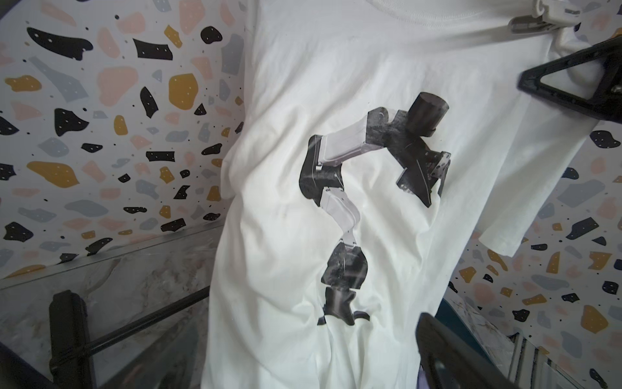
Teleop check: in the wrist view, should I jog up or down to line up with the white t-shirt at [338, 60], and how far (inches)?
up 4.5 inches
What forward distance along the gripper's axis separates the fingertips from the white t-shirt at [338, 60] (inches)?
9.8 inches
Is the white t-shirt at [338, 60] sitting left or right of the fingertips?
right
